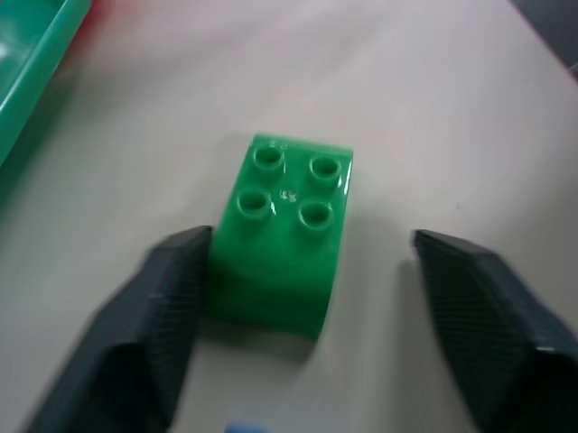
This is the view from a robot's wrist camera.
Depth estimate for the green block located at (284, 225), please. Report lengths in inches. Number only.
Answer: 3.5
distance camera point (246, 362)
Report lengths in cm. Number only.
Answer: 8.8
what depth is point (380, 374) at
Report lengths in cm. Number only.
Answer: 8.7
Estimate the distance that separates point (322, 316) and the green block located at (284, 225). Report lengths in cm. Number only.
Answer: 2.4
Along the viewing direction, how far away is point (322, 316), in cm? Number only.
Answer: 8.6
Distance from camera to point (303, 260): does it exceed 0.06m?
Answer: Yes
